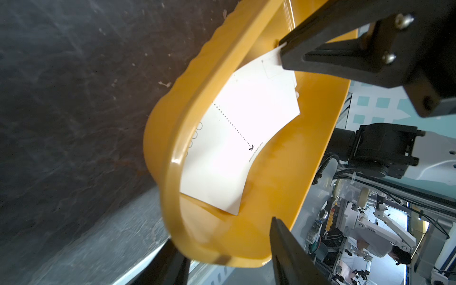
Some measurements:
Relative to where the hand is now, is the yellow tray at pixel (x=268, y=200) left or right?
right
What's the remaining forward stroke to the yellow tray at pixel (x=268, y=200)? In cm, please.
5.8 centimetres
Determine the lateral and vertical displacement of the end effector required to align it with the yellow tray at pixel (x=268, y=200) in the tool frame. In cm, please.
4.0 centimetres to the right, 4.0 centimetres down
